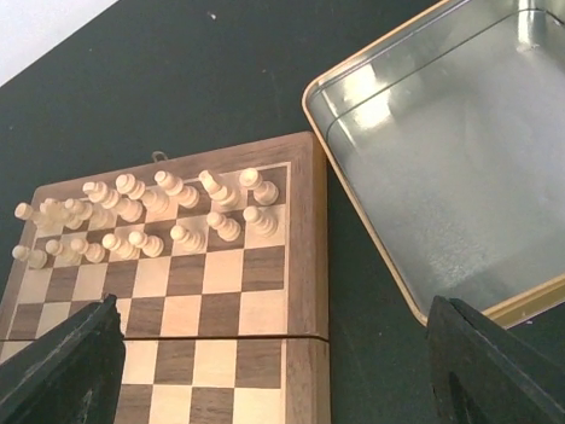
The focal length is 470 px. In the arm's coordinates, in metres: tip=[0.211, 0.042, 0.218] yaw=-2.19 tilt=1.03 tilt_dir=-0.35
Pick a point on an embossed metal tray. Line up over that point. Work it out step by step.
Embossed metal tray: at (484, 134)
Going straight down, the gripper lands at: (427, 396)
Gap right in the picture ≈ 0.061 m
Gap up in the picture ≈ 0.155 m
Picture right, in the arm's axes = (cos(yaw), sin(yaw)) = (cos(-2.19), sin(-2.19)) = (-0.580, -0.814)
Picture up, in the arm's axes = (-sin(yaw), cos(yaw)) = (0.814, -0.580)
Move = gap right × picture right + gap up × picture up = 0.061 × (-0.580, -0.814) + 0.155 × (0.814, -0.580) = (0.091, -0.140) m
Goal = tip + move = (0.211, 0.042) + (0.091, -0.140) = (0.302, -0.098) m
Length of the move = √(0.091² + (-0.140)²) = 0.167 m
Lined up already (within 0.02 m)? 0.167 ≥ 0.02, so no
